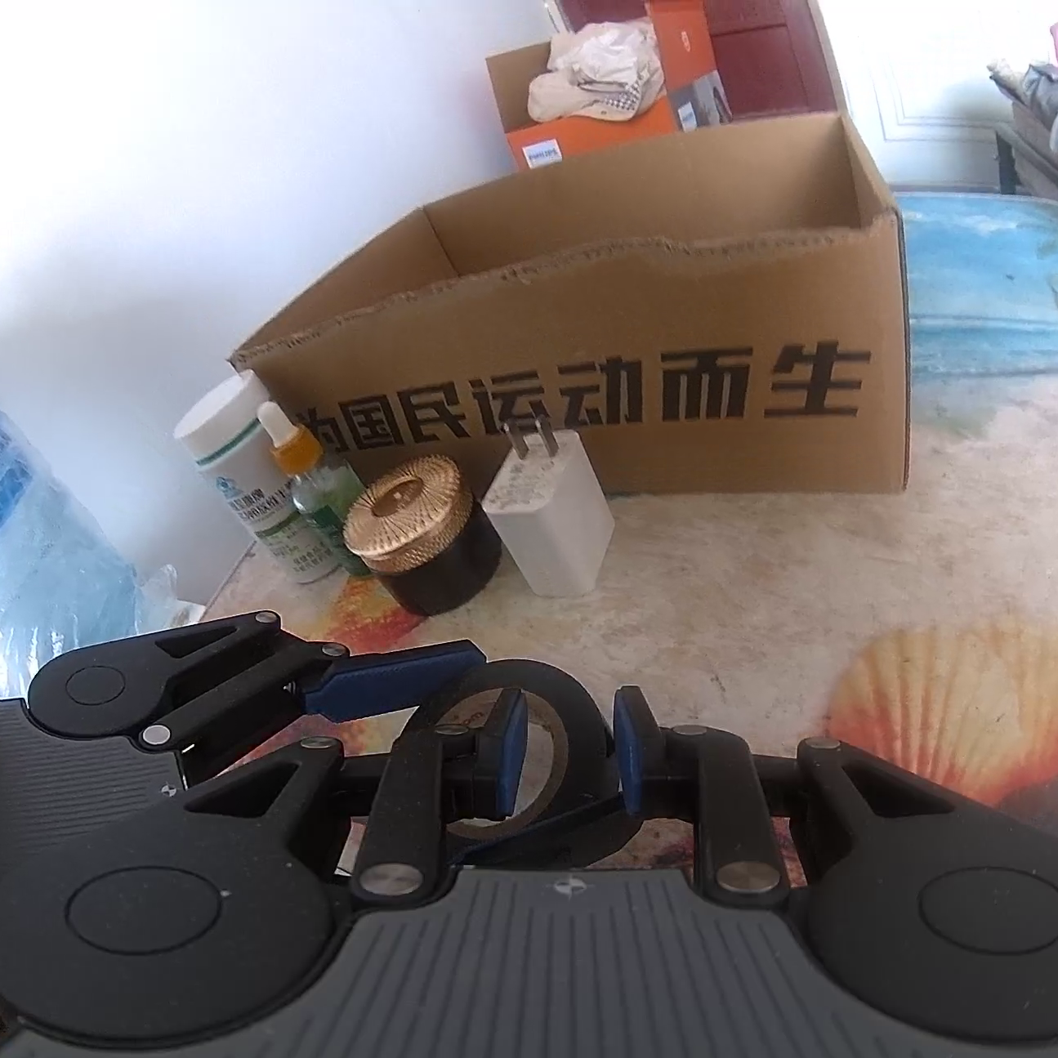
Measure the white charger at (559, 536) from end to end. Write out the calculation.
True size ≈ 6.1 cm
Edges: (516, 439), (585, 593)
Size in the image = sqrt((585 - 516)^2 + (593 - 439)^2) = 169 px
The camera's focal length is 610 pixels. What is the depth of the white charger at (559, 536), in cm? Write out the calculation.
Distance = focal length * true size / size in the image = 610 * 6.1 / 169 = 22.0 cm
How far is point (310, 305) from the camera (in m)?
0.309
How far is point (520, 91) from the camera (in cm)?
109.8
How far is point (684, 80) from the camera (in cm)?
98.9
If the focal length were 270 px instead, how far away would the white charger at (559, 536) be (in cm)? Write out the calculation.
Distance = focal length * true size / size in the image = 270 * 6.1 / 169 = 9.7 cm
